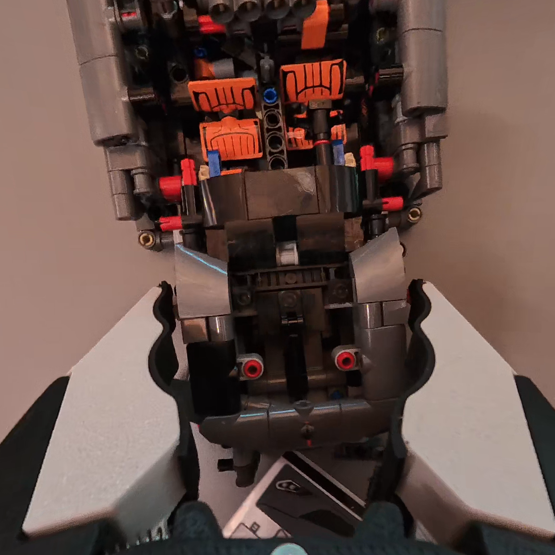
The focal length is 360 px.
Of point (251, 164) and point (48, 61), nearest the camera position is point (251, 164).
The picture puts the grey-and-black brick-built car model near (280, 177) at a depth of five inches.
From the lens, point (128, 217) is about five inches away.
The distance of point (141, 491) from the grey-and-black brick-built car model near (280, 177) is about four inches.
Of point (141, 491) and point (285, 309), the one farther from the camera is point (285, 309).
From the viewpoint of this photo, point (127, 51) is five inches away.
The segment joining point (215, 65) and point (285, 309) has a length of three inches.
